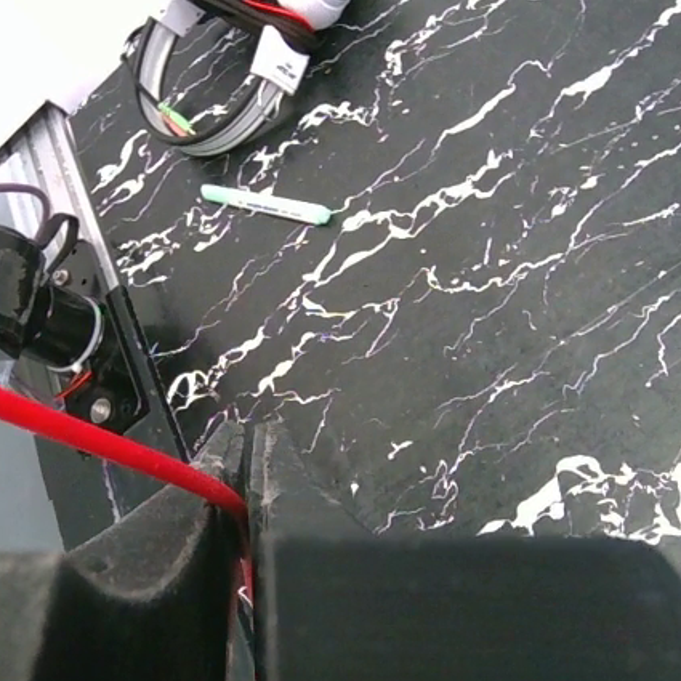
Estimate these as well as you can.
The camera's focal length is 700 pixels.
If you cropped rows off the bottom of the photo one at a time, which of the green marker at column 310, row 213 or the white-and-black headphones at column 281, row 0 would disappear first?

the green marker

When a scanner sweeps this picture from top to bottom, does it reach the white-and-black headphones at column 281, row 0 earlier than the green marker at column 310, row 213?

yes

